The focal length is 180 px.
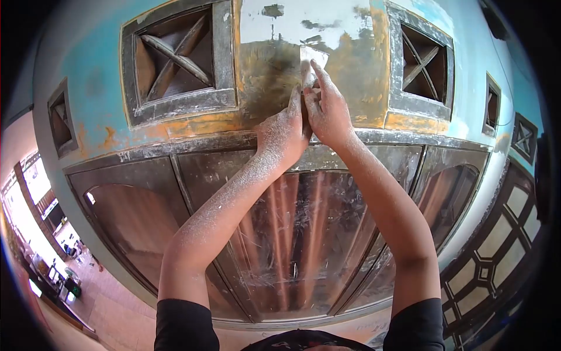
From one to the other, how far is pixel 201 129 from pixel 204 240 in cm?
24.9

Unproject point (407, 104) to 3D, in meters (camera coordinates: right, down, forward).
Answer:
(0.352, -0.195, 0.346)

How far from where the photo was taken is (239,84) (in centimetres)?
33.2

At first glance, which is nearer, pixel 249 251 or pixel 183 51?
pixel 183 51

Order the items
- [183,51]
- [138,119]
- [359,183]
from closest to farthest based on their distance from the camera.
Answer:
[359,183]
[183,51]
[138,119]

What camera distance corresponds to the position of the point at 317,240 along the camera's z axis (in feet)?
2.867

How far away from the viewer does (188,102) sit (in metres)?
0.343

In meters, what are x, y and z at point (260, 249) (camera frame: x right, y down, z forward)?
(-0.073, 0.388, 0.927)

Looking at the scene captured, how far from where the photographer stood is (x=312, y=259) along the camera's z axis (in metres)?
0.960

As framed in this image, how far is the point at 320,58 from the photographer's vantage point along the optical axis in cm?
26.9

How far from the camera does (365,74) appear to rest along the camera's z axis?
0.314 metres

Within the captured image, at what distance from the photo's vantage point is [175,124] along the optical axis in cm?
36.2

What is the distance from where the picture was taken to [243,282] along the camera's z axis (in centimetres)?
76.1

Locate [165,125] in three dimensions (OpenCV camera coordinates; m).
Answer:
(-0.259, -0.127, 0.361)

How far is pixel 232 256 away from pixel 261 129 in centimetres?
52.8

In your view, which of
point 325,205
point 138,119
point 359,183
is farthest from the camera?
point 325,205

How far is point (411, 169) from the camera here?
455 mm

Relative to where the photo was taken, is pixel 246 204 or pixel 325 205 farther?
pixel 325 205

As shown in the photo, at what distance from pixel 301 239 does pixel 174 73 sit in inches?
35.44

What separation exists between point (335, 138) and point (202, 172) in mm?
336

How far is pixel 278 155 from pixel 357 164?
129mm

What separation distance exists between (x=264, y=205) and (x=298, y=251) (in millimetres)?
387

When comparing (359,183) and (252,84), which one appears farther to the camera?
(252,84)
